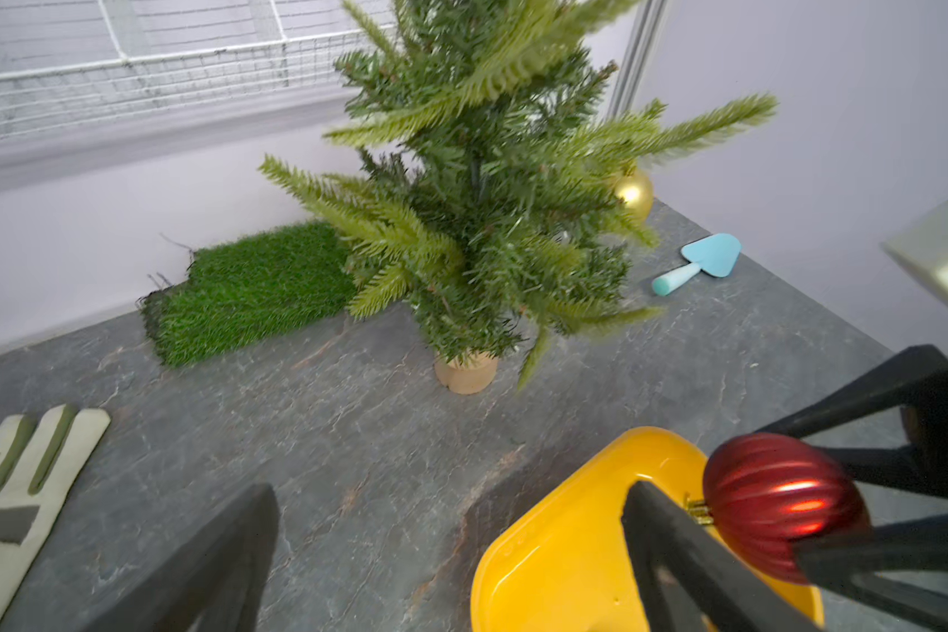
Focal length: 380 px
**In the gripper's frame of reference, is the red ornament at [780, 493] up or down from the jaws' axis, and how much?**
3.8 centimetres down

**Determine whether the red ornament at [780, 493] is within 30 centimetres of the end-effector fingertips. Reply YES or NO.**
YES

